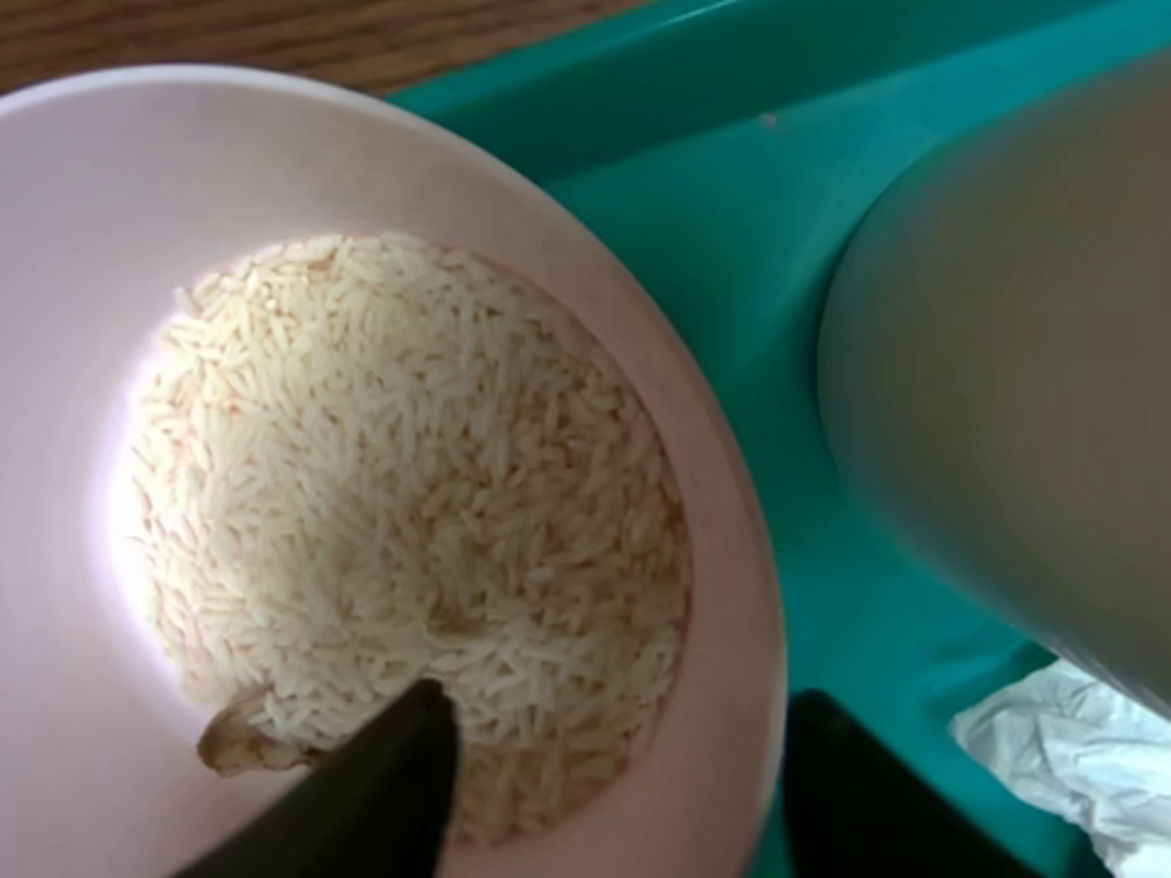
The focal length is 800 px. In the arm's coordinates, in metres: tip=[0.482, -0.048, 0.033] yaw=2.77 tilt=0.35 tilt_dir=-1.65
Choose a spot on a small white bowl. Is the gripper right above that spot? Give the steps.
Small white bowl: at (96, 186)
Going straight down, the gripper lands at: (627, 666)
Gap right in the picture ≈ -0.059 m
Gap up in the picture ≈ 0.062 m
Picture right, in the arm's axes = (cos(yaw), sin(yaw)) = (cos(2.77), sin(2.77)) = (-0.932, 0.363)
Picture up, in the arm's axes = (-sin(yaw), cos(yaw)) = (-0.363, -0.932)
Move = gap right × picture right + gap up × picture up = -0.059 × (-0.932, 0.363) + 0.062 × (-0.363, -0.932) = (0.032, -0.079) m
Target = tip + move = (0.482, -0.048) + (0.032, -0.079) = (0.514, -0.127) m
Length of the move = √(0.032² + (-0.079)²) = 0.085 m
Lined up (within 0.02 m)? 0.085 ≥ 0.02, so no
